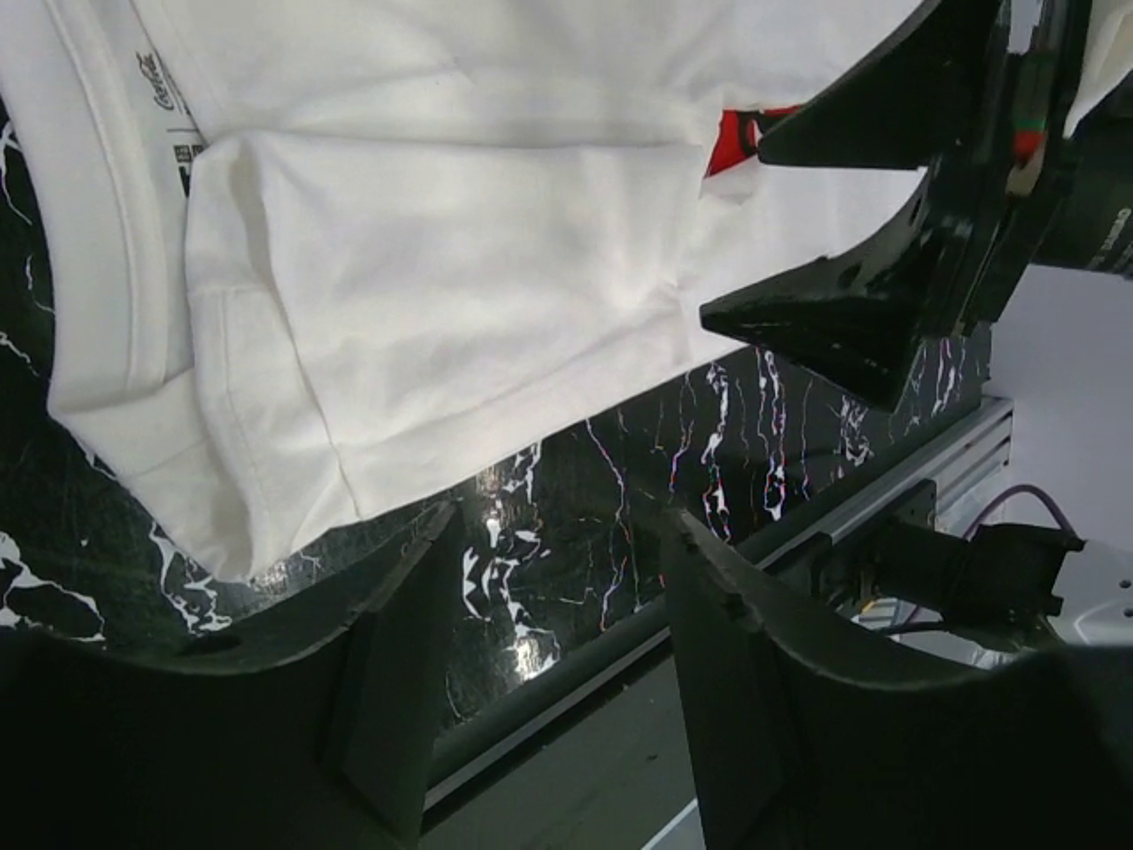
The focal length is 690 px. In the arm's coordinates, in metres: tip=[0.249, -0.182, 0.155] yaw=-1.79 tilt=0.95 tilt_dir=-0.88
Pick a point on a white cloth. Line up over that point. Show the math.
White cloth: pixel (462, 239)
Going straight down, the gripper lands at: (316, 432)
Offset right in the picture ≈ 0.061 m
Offset up in the picture ≈ 0.072 m
Picture right, in the arm's axes = (cos(yaw), sin(yaw)) = (cos(-1.79), sin(-1.79)) = (-0.217, -0.976)
Picture up, in the arm's axes = (-sin(yaw), cos(yaw)) = (0.976, -0.217)
Move = offset right * picture right + offset up * picture up = 0.061 * (-0.217, -0.976) + 0.072 * (0.976, -0.217) = (0.057, -0.075) m
Goal = tip + move = (0.249, -0.182) + (0.057, -0.075) = (0.306, -0.257) m
Length of the move = sqrt(0.057^2 + (-0.075)^2) = 0.094 m
Lined up before the move (within 0.02 m)? 0.094 >= 0.02, so no
